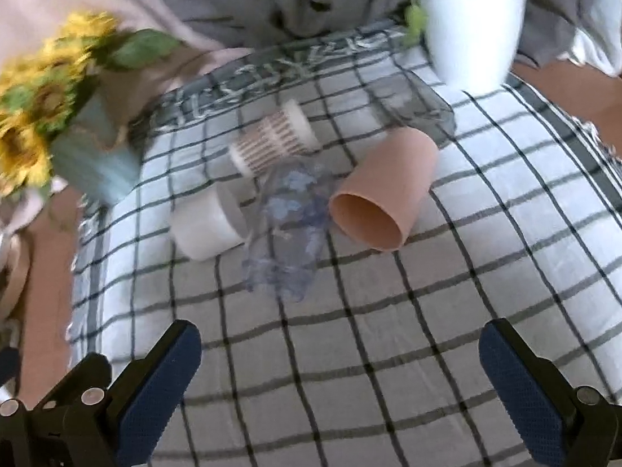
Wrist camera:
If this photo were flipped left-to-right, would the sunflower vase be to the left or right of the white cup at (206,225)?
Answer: Right
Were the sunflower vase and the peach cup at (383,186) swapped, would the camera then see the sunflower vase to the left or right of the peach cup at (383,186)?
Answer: Right
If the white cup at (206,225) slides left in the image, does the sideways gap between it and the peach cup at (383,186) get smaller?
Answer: No
